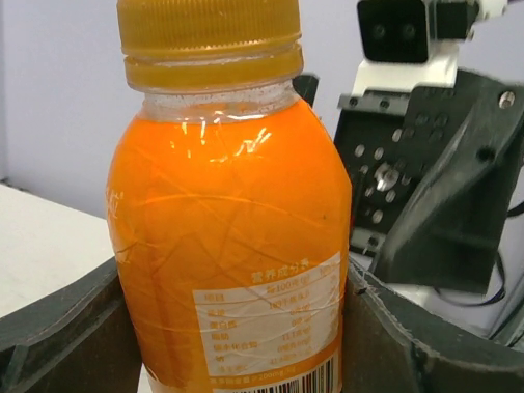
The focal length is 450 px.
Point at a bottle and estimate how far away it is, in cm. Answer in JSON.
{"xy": [230, 188], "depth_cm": 8.9}
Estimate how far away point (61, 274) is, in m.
0.716
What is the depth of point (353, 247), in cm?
25.6
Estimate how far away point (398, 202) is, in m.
0.252
